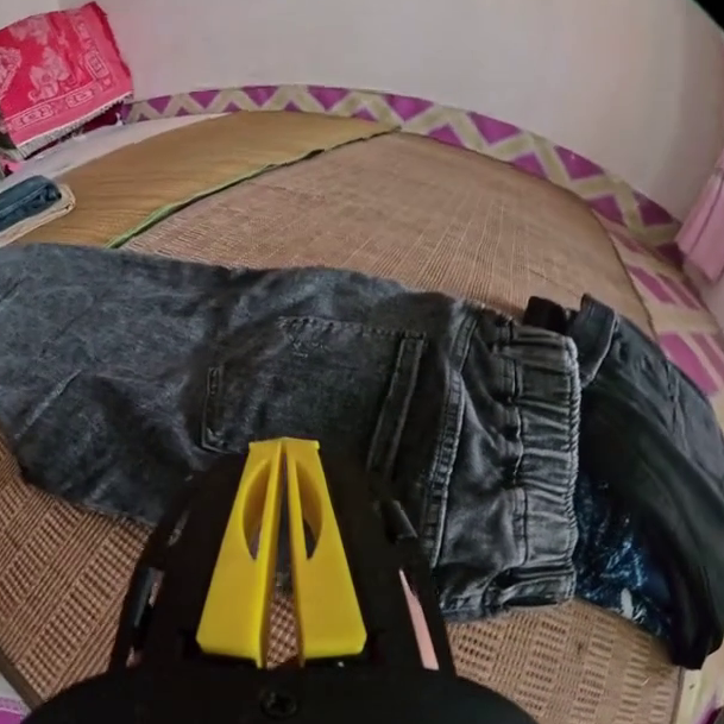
Need to know the nearer one: pixel [518, 339] or pixel [551, 423].
A) pixel [518, 339]
B) pixel [551, 423]
Answer:
B
In this picture, how far from the camera is pixel [396, 461]?
A) 16 cm
B) 30 cm
C) 58 cm
D) 8 cm
Answer:
B
Depth to pixel [282, 414], please.
A) 10 cm
B) 33 cm
C) 5 cm
D) 18 cm
Answer:
B
what depth is pixel [446, 498] at
A) 76 cm
B) 27 cm
C) 45 cm
Answer:
B
I'd like the distance from the camera to pixel [532, 409].
A) 31 cm
B) 15 cm
Answer:
A
What's the depth to pixel [505, 510]?
A) 26 cm
B) 52 cm
Answer:
A
Quick check: how far is pixel [396, 461] from pixel [518, 339]?
A) 18 cm
B) 13 cm
Answer:
A
